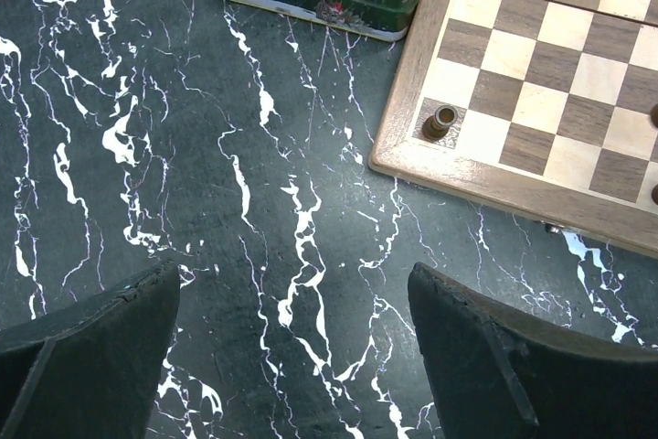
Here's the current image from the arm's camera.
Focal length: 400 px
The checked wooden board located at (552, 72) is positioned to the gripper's right.
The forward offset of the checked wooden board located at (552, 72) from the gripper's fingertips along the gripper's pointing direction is 16.9 centimeters.
